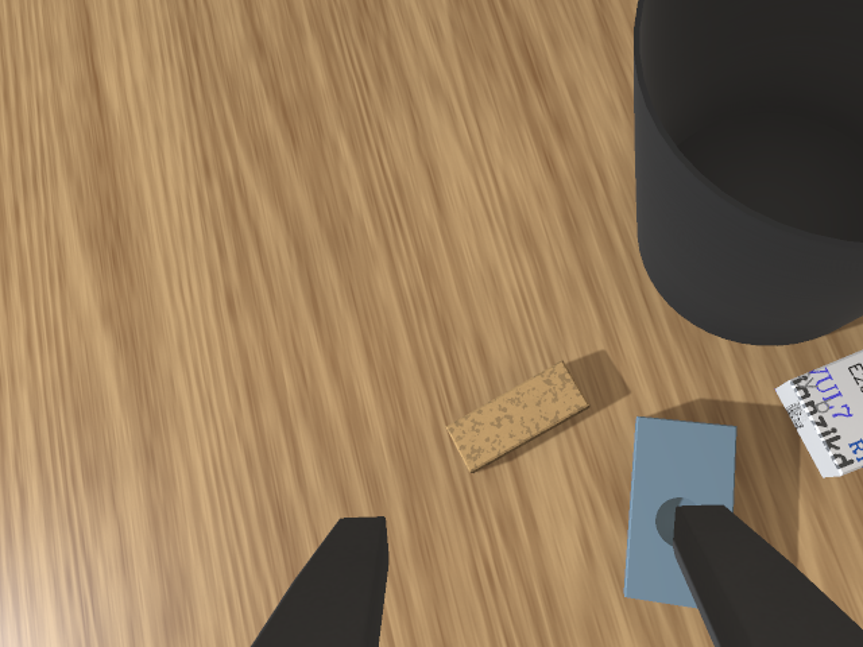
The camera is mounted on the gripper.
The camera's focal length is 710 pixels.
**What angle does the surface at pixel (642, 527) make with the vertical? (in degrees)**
90

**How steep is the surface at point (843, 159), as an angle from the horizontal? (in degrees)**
0

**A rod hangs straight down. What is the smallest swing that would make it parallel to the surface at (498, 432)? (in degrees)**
90

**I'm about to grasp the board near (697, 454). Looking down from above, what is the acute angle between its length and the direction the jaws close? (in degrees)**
81

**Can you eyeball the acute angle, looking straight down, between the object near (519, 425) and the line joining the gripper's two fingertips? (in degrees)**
26

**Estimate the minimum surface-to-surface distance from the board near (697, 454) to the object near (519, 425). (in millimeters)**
18

